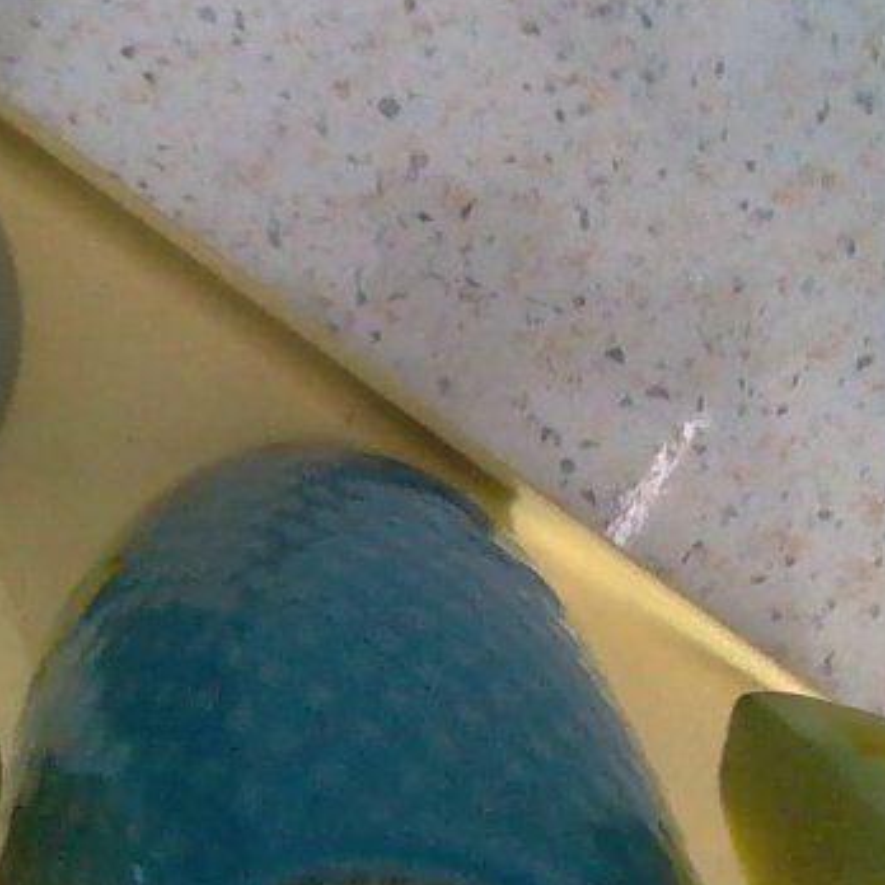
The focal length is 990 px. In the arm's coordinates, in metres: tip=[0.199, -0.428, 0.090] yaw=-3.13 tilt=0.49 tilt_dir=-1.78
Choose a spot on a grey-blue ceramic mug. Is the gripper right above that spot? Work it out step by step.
Grey-blue ceramic mug: pixel (329, 756)
Where the gripper would land: (356, 743)
Offset right in the image ≈ -0.005 m
Offset up in the image ≈ 0.007 m
Image right, in the arm's axes = (cos(yaw), sin(yaw)) = (cos(-3.13), sin(-3.13)) = (-1.000, -0.012)
Image up, in the arm's axes = (-sin(yaw), cos(yaw)) = (0.012, -1.000)
Move = offset right · image right + offset up · image up = -0.005 · (-1.000, -0.012) + 0.007 · (0.012, -1.000) = (0.005, -0.007) m
Target = tip + move = (0.199, -0.428) + (0.005, -0.007) = (0.204, -0.435) m
Distance to move = √(0.005² + (-0.007)²) = 0.009 m
Lined up (within 0.02 m)? 0.009 < 0.02, so yes
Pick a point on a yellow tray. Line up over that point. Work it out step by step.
Yellow tray: pixel (166, 367)
Where the gripper would land: (356, 743)
Offset right in the image ≈ -0.024 m
Offset up in the image ≈ 0.036 m
Image right, in the arm's axes = (cos(yaw), sin(yaw)) = (cos(-3.13), sin(-3.13)) = (-1.000, -0.012)
Image up, in the arm's axes = (-sin(yaw), cos(yaw)) = (0.012, -1.000)
Move = offset right · image right + offset up · image up = -0.024 · (-1.000, -0.012) + 0.036 · (0.012, -1.000) = (0.024, -0.036) m
Target = tip + move = (0.199, -0.428) + (0.024, -0.036) = (0.223, -0.464) m
Distance to move = √(0.024² + (-0.036)²) = 0.043 m
Already lined up (within 0.02 m)? 0.043 ≥ 0.02, so no
